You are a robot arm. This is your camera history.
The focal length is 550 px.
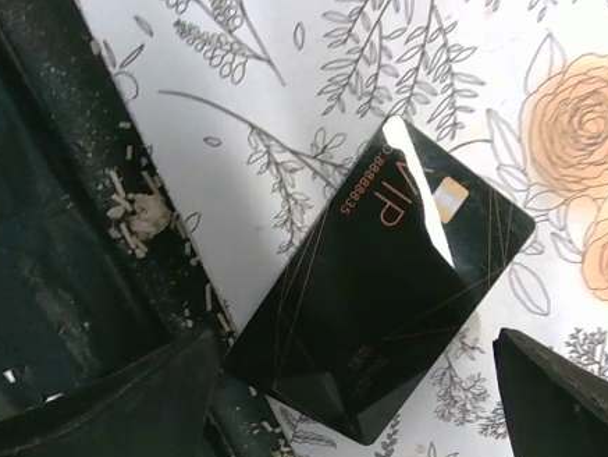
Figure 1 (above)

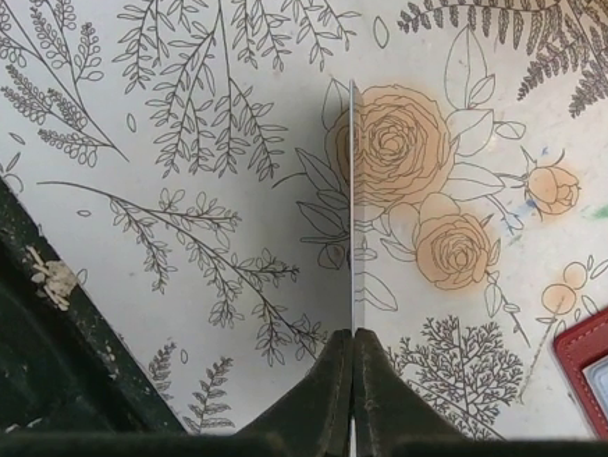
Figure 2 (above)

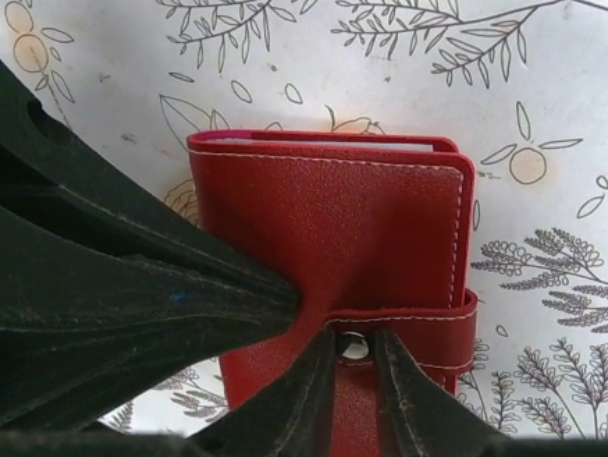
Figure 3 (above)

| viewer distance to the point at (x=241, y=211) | 15.2 centimetres. |
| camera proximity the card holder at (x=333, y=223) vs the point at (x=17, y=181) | The point at (x=17, y=181). |
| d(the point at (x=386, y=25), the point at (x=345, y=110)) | 2.3 centimetres. |
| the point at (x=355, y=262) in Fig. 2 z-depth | 18.4 centimetres. |
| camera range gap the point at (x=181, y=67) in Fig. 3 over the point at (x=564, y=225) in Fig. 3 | 2.6 centimetres. |
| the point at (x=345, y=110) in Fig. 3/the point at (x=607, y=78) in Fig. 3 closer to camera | The point at (x=607, y=78) in Fig. 3. |
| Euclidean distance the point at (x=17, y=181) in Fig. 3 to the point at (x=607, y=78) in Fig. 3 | 12.4 centimetres. |
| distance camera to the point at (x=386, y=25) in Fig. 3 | 13.7 centimetres. |
